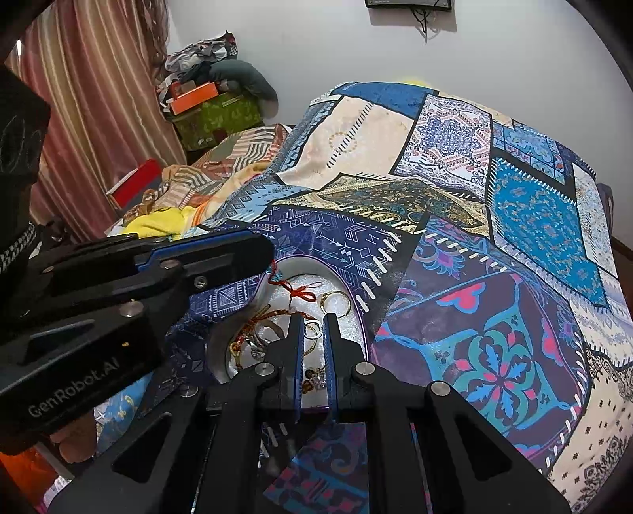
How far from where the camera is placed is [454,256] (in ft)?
0.537

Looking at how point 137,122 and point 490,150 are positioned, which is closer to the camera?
point 490,150

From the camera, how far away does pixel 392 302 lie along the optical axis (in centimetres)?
15.7

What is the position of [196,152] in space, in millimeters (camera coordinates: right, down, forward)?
(-788, -761, 1458)

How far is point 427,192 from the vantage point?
0.273 m

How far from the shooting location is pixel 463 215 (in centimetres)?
22.9

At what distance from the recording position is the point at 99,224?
1157 millimetres

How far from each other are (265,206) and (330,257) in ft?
0.367

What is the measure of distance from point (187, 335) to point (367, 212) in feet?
0.620

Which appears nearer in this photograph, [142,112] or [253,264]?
[253,264]

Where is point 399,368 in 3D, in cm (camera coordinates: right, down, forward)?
(5.7, 6.6, 13.4)

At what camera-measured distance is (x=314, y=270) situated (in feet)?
0.534

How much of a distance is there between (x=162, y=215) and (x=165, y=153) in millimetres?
1400

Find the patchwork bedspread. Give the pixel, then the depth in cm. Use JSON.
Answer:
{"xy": [514, 276], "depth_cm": 14.6}

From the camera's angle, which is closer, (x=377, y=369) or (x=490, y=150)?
(x=377, y=369)

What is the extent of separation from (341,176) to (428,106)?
1.025 feet

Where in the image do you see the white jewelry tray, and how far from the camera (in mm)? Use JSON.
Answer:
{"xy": [358, 316], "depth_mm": 143}

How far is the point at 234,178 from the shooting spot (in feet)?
1.615

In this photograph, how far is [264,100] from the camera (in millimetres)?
1378
